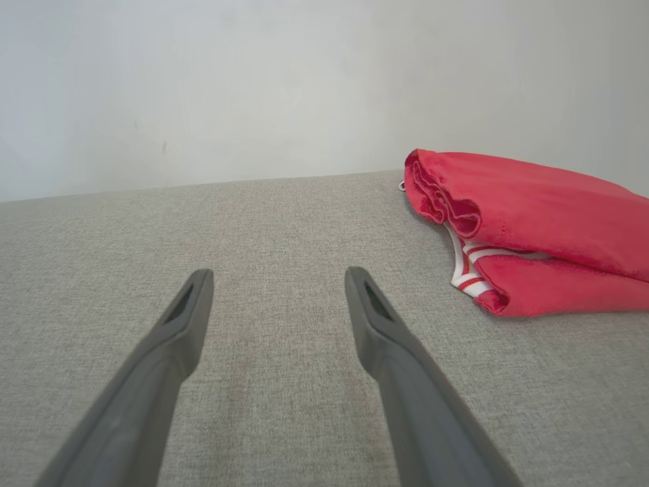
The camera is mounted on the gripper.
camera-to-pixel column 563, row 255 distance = 0.192m
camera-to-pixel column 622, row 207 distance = 0.229m
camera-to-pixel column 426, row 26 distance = 0.444m
